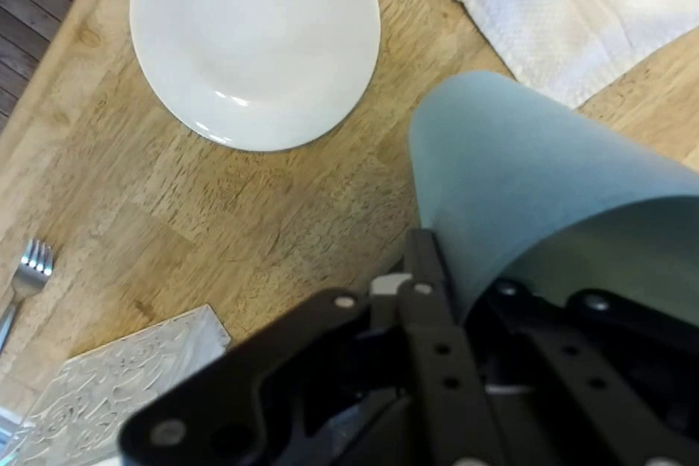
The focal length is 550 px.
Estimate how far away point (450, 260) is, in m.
0.149
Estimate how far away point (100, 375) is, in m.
0.453
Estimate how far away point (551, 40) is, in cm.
39.1
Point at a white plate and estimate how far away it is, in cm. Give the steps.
Position in the image: (256, 19)
Endpoints: (133, 39), (379, 39)
Size in pixels = 379 - 133 = 246 px
Physical size: about 17.8 cm
Depth = focal length * physical size / size in pixels = 550 * 17.8 / 246 = 39.8 cm
